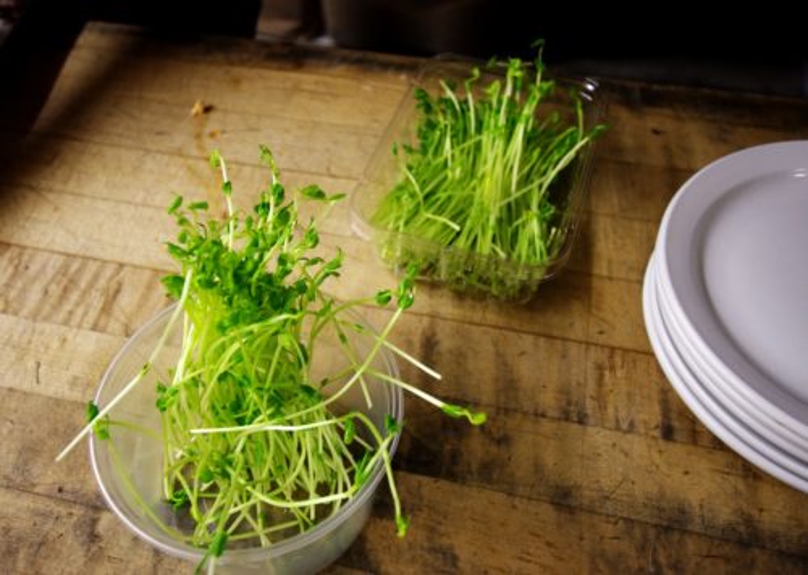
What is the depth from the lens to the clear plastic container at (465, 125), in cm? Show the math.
Edges: (501, 65), (449, 287)
Physical size across the line of sight ~ 11.3 cm
Size in the image = sqrt((501 - 449)**2 + (287 - 65)**2) = 228 px
Focal length ~ 1250 px
Depth = focal length * physical size / size in the image = 1250 * 11.3 / 228 = 62.0 cm
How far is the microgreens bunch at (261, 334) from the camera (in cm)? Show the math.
Edges: (342, 194), (114, 513)
Physical size across the line of sight ~ 16.4 cm
Size in the image = sqrt((342 - 114)**2 + (513 - 194)**2) = 392 px
Depth = focal length * physical size / size in the image = 1250 * 16.4 / 392 = 52.3 cm
